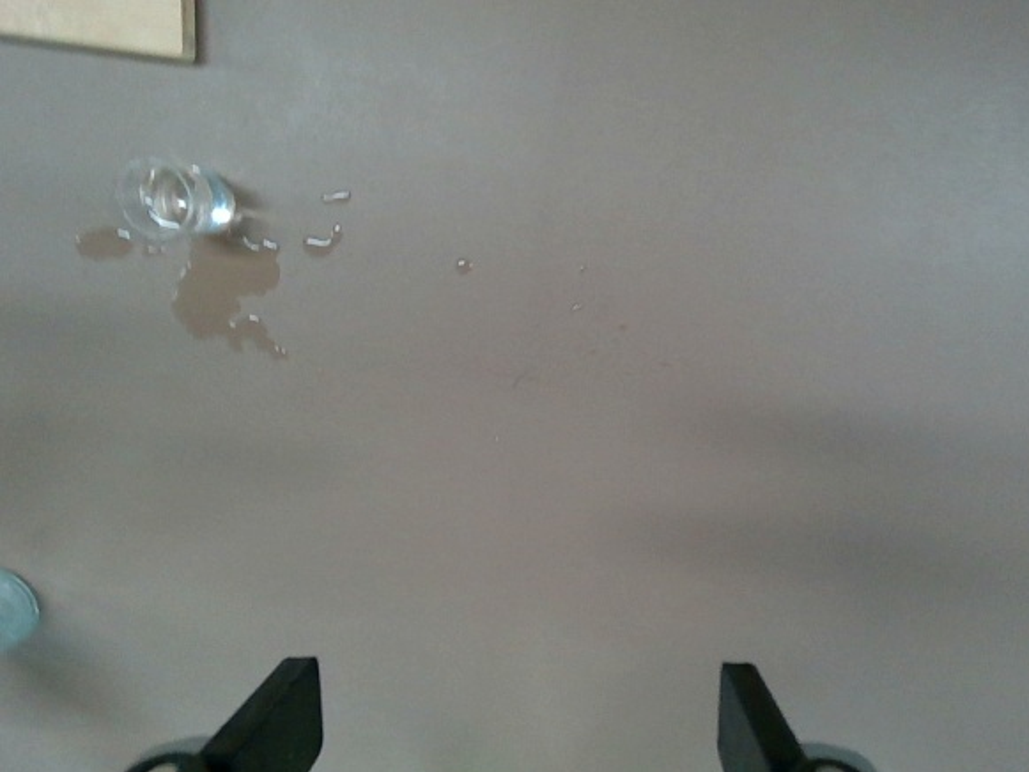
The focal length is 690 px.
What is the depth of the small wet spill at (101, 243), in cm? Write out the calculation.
True span ≈ 4.1 cm
Opposite edges: (76, 246), (129, 240)
Span in the image = √((129 - 76)² + (246 - 240)²) = 53 px
Depth = focal length · true span / span in the image = 690 · 4.1 / 53 = 53.4 cm
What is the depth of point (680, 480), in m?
0.544
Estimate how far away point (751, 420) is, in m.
0.529
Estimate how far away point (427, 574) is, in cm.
57.3
